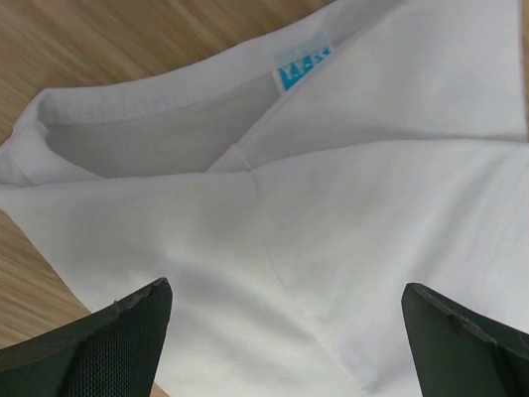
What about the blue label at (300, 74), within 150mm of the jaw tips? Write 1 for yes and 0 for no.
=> 1
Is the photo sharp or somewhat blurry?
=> Somewhat blurry
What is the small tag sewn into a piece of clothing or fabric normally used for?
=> It normally shows information such as the brand, size or care instructions.
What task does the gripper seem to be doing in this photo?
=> Handling or folding white fabric
